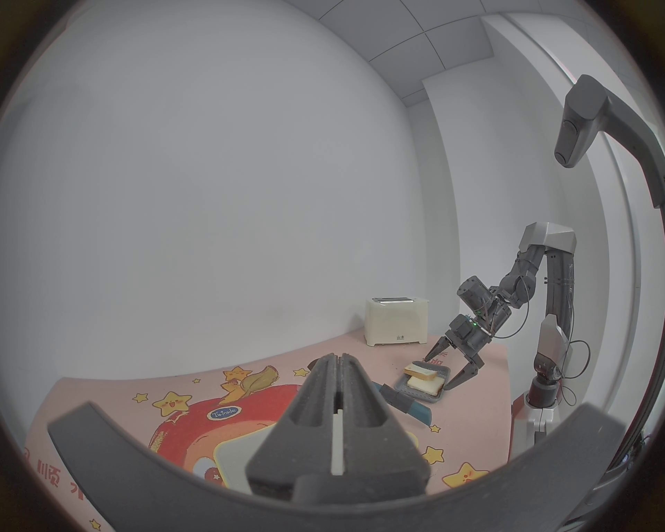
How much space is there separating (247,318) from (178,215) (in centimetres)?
32.5

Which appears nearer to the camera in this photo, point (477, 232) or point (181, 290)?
point (181, 290)

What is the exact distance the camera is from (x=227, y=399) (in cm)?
28.6

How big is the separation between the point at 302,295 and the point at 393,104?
1.899 metres

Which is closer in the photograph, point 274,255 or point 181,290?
point 181,290

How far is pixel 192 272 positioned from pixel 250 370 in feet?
0.962

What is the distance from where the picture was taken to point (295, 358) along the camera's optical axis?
1.648ft

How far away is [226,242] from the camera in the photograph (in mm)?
433

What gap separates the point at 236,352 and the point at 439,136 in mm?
2147

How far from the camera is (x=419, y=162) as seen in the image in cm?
149.8

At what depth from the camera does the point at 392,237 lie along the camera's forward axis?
3.365 ft

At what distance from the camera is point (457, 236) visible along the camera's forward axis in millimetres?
1221

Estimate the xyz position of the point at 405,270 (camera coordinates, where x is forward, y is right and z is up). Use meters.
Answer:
(1.134, 0.476, -0.035)

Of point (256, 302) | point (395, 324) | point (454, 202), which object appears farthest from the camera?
point (454, 202)

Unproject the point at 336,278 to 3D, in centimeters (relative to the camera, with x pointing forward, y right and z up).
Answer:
(70.8, 1.7, -5.1)

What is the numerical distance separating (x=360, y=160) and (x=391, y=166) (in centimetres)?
36.6

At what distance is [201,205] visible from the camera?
0.386 m

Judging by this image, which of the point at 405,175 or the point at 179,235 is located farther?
the point at 405,175

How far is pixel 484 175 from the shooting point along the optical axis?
0.981 metres

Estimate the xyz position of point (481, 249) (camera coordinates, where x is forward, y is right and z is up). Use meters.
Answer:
(1.019, 1.029, 0.110)

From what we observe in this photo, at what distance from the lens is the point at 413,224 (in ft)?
4.137

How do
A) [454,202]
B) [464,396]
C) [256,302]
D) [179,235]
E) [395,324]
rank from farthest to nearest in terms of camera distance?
[454,202]
[395,324]
[256,302]
[179,235]
[464,396]

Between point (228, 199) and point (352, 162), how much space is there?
0.620m
